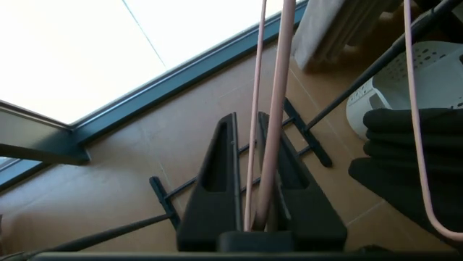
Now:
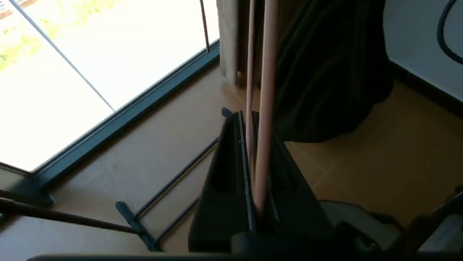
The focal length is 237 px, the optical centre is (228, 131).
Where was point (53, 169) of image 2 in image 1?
[92, 125]
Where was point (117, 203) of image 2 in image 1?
[151, 178]
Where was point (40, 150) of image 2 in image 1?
[81, 103]
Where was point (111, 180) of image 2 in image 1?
[148, 150]
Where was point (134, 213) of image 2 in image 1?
[167, 193]
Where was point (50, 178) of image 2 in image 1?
[88, 135]
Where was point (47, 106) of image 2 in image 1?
[91, 60]
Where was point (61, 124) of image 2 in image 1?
[103, 80]
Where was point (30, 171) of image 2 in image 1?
[69, 124]
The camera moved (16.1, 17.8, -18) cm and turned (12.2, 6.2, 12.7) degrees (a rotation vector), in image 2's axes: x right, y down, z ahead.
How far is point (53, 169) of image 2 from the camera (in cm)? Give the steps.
Same point in image 1: (92, 125)
Lens distortion: small
Corrected for the turn = (92, 125) rotated by (-12.2, -6.2, -12.7) degrees = (59, 214)
Disparity in y = 214 - 169 = 45 px
Pixels from centre = 214 - 131 = 83 px
Depth = (focal length * move down - pixels from centre * move ahead) / disparity = (237 * 17.8 - 83 * (-18)) / 45 = (4218.6 - (-1494)) / 45 = 5712.6 / 45 = 126.9 cm
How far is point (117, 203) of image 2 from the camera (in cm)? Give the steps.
Same point in image 1: (151, 178)
Lens distortion: small
Corrected for the turn = (151, 178) rotated by (-12.2, -6.2, -12.7) degrees = (134, 258)
Disparity in y = 258 - 203 = 55 px
Pixels from centre = 258 - 131 = 127 px
Depth = (focal length * move down - pixels from centre * move ahead) / disparity = (237 * 17.8 - 127 * (-18)) / 55 = (4218.6 - (-2286)) / 55 = 6504.6 / 55 = 118.3 cm
